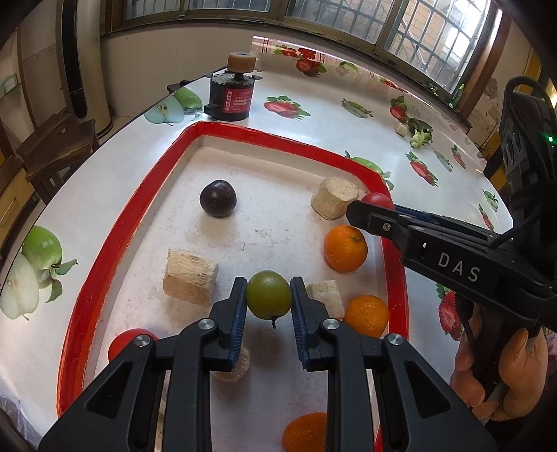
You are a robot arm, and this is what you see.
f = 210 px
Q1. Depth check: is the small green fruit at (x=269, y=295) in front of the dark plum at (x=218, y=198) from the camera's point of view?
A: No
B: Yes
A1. B: Yes

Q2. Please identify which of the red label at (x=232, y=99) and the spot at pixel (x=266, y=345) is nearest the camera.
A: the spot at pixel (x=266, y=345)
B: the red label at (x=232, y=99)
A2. A: the spot at pixel (x=266, y=345)

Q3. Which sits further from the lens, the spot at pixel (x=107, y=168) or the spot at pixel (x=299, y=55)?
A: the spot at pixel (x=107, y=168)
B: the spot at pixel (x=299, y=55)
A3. B: the spot at pixel (x=299, y=55)

